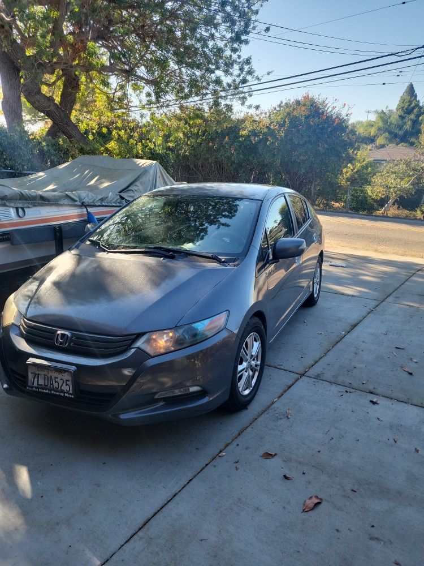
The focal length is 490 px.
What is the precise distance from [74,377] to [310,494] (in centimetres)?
157

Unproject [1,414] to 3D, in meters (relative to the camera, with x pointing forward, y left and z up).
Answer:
(3.64, 1.55, -0.97)

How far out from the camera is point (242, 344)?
352cm

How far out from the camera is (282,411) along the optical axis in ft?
12.4

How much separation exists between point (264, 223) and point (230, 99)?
13.4m

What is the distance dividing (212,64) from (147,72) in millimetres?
2022

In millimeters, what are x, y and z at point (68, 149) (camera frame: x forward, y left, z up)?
(13883, 4059, 3756)

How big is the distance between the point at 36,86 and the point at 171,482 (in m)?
14.0

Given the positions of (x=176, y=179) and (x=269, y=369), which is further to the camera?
(x=176, y=179)

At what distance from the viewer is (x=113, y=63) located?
14367 millimetres

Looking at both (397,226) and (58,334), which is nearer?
(58,334)

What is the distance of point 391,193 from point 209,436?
2373 cm

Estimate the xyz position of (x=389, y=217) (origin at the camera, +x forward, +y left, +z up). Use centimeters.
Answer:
(2192, -789, 291)

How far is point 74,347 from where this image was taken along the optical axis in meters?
3.09

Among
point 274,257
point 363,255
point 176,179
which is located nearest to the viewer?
point 274,257

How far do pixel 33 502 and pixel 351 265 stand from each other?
25.6ft

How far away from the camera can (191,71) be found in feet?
48.7

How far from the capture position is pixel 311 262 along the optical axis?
5.86m

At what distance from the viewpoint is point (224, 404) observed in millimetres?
3615

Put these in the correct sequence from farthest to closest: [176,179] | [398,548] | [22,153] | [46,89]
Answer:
[176,179]
[46,89]
[22,153]
[398,548]

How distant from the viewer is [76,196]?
5.72 meters

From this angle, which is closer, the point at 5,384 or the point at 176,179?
the point at 5,384

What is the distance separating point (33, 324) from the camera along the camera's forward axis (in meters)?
3.28
